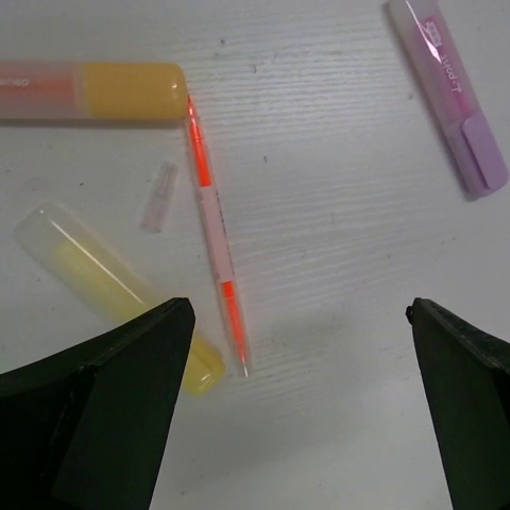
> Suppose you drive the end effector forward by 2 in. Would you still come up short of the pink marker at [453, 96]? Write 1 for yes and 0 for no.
1
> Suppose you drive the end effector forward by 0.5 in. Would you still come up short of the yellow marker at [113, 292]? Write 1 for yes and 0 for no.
1
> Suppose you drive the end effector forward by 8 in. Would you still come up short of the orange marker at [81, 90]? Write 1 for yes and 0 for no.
0
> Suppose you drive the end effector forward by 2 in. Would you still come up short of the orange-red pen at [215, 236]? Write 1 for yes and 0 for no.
1
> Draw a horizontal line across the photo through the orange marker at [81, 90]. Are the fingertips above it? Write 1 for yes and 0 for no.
0.
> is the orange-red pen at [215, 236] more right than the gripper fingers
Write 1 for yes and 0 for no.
0
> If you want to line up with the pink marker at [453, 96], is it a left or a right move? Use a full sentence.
Relative to the gripper, the pink marker at [453, 96] is on the right.
